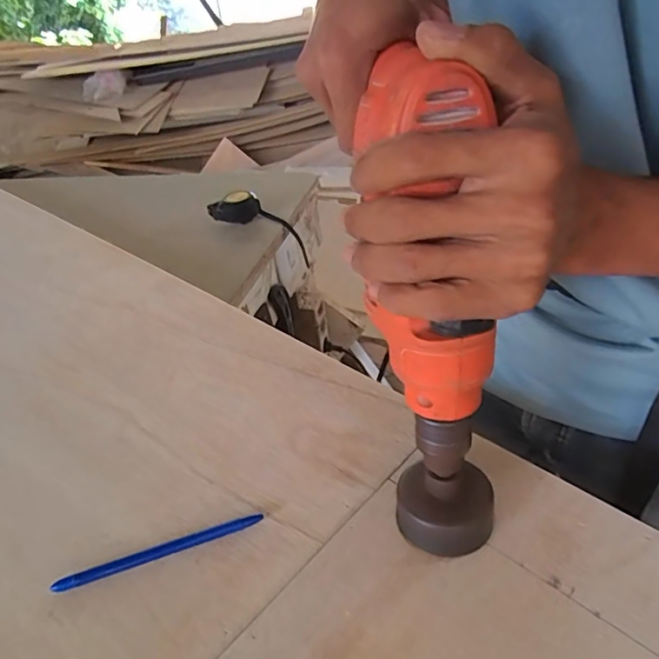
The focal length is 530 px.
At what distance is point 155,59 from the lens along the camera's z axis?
2.472 meters

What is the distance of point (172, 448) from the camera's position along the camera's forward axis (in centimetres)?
43.4

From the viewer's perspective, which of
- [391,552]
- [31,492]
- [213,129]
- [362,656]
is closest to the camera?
[362,656]

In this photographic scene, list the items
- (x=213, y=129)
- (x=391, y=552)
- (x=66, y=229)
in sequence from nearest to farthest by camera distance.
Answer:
(x=391, y=552)
(x=66, y=229)
(x=213, y=129)

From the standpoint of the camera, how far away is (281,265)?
83.4 centimetres

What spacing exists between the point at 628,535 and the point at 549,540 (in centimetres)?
5.1

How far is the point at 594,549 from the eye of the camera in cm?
33.1

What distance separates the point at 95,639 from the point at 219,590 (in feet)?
0.246

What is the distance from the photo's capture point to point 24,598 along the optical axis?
34.3cm

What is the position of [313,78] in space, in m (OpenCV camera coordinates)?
(-0.009, -0.138, 0.290)

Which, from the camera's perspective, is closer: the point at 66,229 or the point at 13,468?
the point at 13,468

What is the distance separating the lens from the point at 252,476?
398mm

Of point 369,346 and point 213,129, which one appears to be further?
point 213,129

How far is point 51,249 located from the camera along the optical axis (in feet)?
2.500

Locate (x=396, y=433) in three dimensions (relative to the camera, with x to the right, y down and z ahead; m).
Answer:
(0.052, 0.082, 0.417)

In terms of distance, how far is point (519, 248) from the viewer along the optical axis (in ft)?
0.716

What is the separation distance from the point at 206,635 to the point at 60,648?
0.291 ft

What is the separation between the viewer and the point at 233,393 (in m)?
0.473

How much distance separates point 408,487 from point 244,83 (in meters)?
2.357

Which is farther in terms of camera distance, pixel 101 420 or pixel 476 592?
pixel 101 420

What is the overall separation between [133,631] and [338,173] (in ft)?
6.076

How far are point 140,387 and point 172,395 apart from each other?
0.040 meters

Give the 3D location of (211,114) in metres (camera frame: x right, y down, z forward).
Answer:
(-0.517, -0.945, 2.309)
